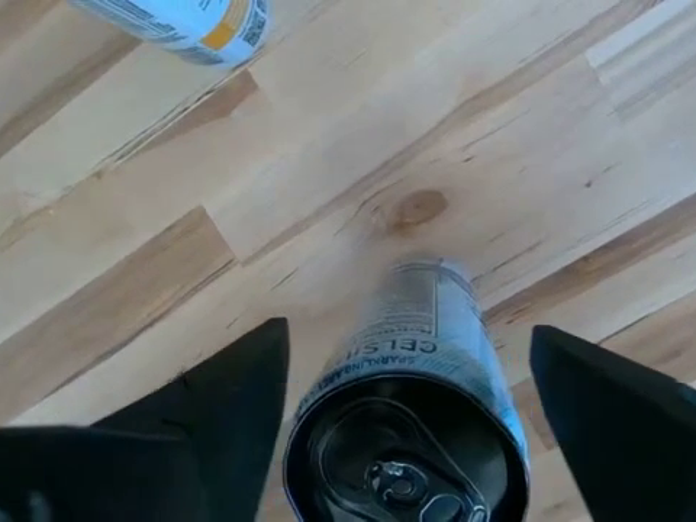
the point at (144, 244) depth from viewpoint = 279 millimeters
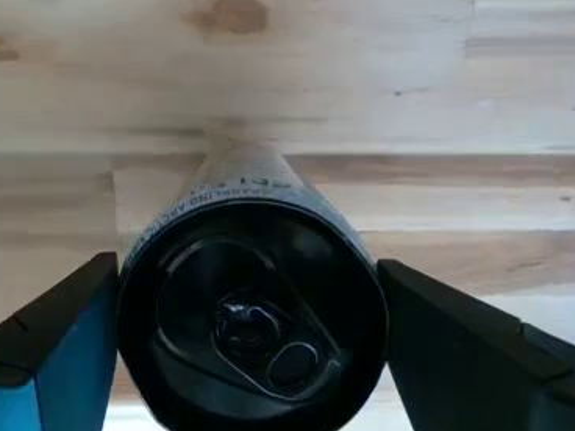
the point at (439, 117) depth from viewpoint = 259 millimeters
